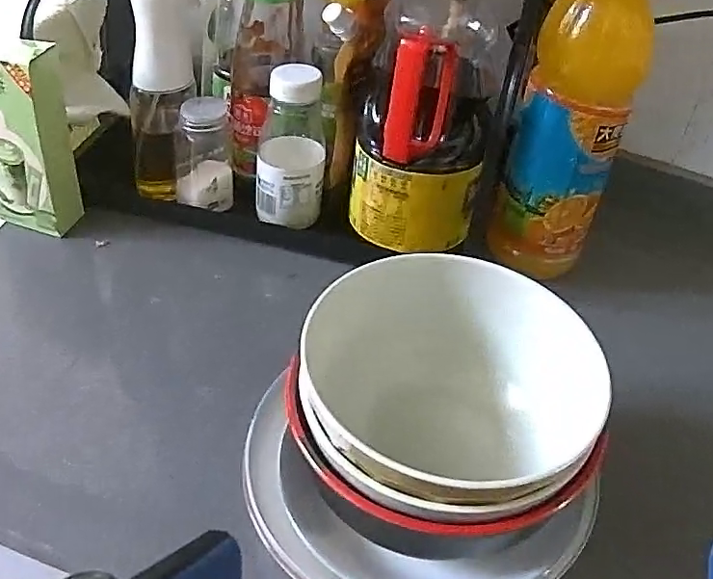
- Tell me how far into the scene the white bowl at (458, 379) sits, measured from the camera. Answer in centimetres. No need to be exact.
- It's 41 cm away.
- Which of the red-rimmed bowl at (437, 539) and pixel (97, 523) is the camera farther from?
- Pixel (97, 523), it's more distant.
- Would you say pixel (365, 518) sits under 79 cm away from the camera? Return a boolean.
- true
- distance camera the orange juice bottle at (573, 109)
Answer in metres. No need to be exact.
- It's 0.48 m away.
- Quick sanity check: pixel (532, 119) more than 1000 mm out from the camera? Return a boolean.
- false
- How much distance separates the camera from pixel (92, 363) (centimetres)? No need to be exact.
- Roughly 50 cm.
